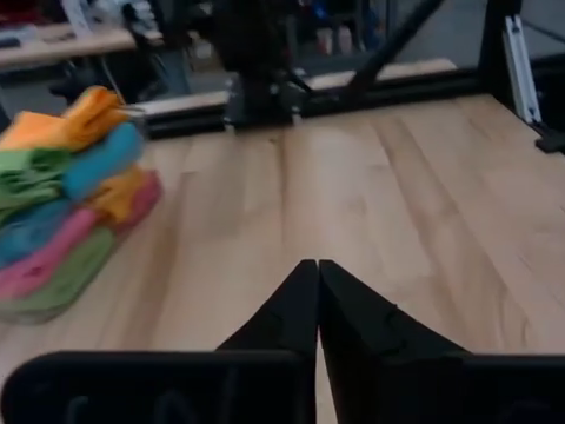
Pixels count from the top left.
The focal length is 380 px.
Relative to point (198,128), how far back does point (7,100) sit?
181.4 cm.

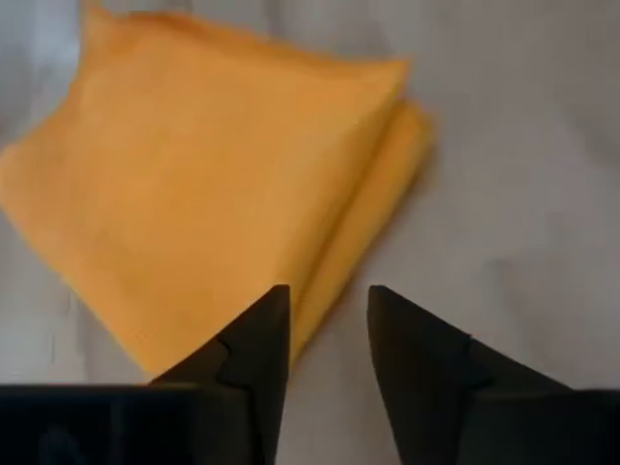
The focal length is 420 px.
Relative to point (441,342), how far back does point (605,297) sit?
6.6 cm.

